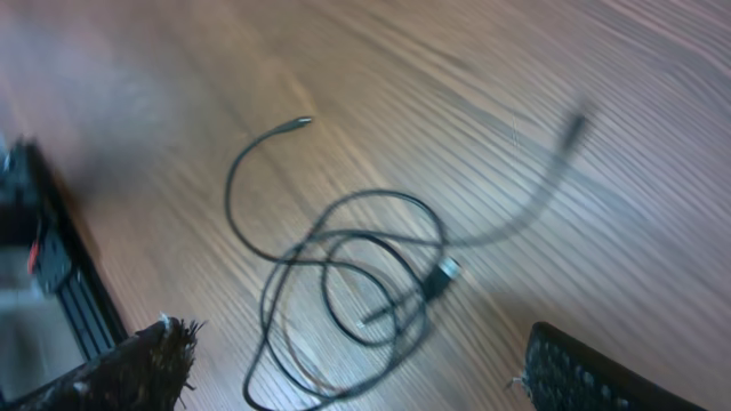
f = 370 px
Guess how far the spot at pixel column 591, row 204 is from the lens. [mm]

272 millimetres

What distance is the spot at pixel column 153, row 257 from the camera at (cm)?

45.1 centimetres

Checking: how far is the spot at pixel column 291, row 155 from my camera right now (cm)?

38.1 centimetres

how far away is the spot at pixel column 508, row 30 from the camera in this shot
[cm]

30.5 centimetres

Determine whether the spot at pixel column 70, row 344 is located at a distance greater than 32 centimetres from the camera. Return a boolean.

true

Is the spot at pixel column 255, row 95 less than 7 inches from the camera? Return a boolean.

false

